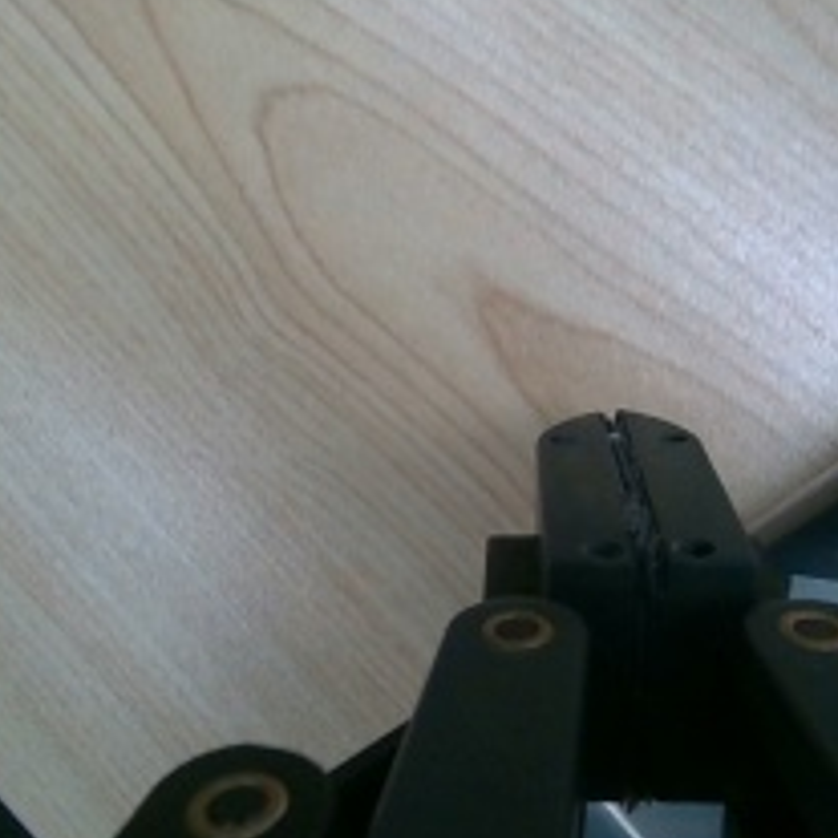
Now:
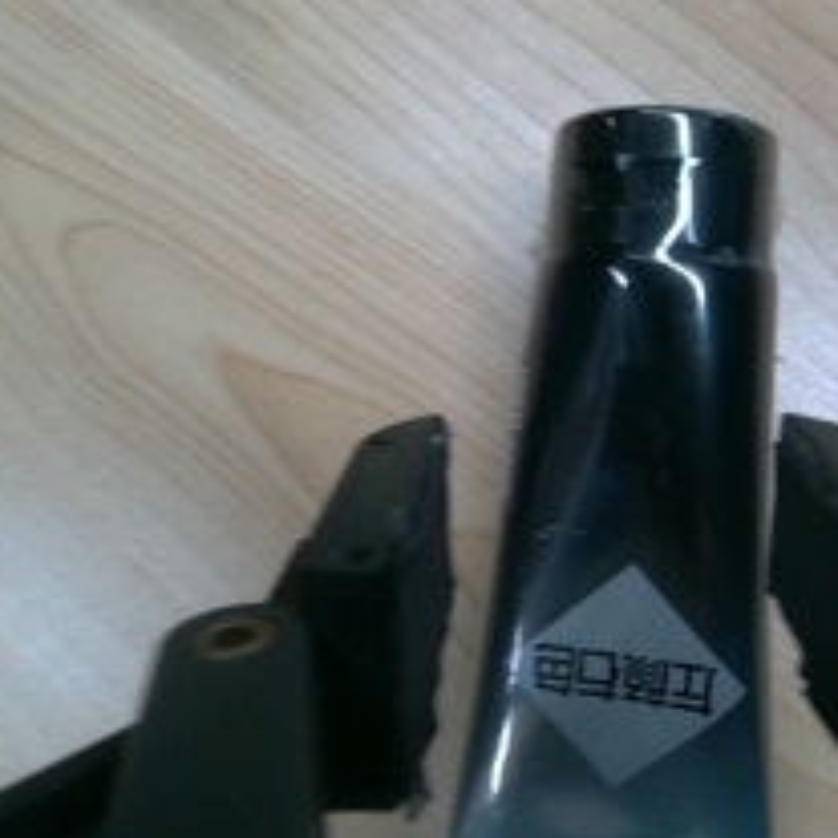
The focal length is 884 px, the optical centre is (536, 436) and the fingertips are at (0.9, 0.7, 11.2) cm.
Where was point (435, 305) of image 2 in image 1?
[799, 242]
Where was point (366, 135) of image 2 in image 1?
out of view
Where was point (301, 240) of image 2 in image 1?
[607, 133]
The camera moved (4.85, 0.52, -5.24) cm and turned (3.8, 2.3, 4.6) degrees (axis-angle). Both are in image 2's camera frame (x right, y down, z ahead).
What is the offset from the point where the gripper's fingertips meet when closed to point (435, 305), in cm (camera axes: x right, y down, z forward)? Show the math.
Match in image 1: (799, 242)
Lens distortion: small
Corrected for the turn = (799, 242) rotated by (-3.8, -2.3, -4.6) degrees = (744, 286)
Disparity in x = 744 - 435 = 309 px
Pixels from centre = 744 - 536 = 208 px
Depth = (focal length * move right - pixels from centre * move ahead) / disparity = (884 * 4.85 - 208 * (-5.24)) / 309 = (4287.4 - (-1089.92)) / 309 = 5377.32 / 309 = 17.4 cm
Right of the camera = (x - centre x) * depth / focal length = (435 - 536) * 17.4 / 884 = -2.0 cm
Down from the camera = (y - centre y) * depth / focal length = (305 - 436) * 17.4 / 884 = -2.6 cm
From the fingertips = (right, down, depth) - fingertips = (-2.0, -2.6, 17.4) - (0.9, 0.7, 11.2) = (-2.9, -3.3, 6.2) cm
Between the fingers? no
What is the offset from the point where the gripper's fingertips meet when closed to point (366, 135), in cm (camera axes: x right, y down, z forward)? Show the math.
Match in image 1: out of view, so can't triangulate
Depth ≈ 17.6 cm
Right of the camera = (x - centre x) * depth / focal length = (366 - 536) * 17.6 / 884 = -3.4 cm
Down from the camera = (y - centre y) * depth / focal length = (135 - 436) * 17.6 / 884 = -6.0 cm
From the fingertips = (right, down, depth) - fingertips = (-3.4, -6.0, 17.6) - (0.9, 0.7, 11.2) = (-4.3, -6.7, 6.4) cm
Between the fingers? no
